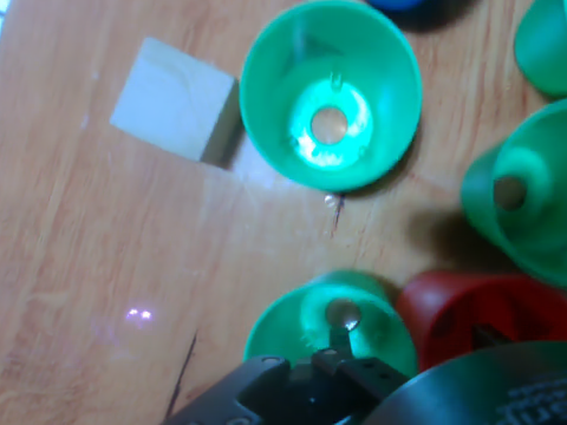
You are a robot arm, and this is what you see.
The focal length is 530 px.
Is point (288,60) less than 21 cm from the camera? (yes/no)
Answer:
no
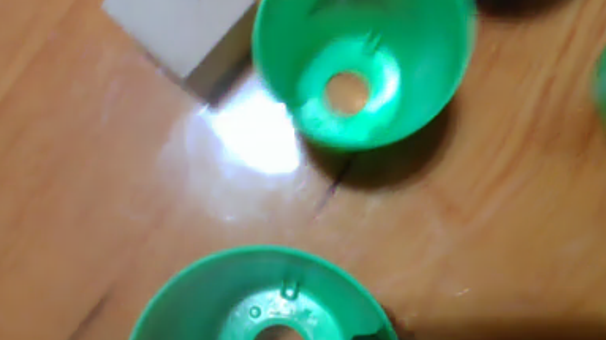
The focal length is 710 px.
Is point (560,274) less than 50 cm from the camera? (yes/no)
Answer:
yes
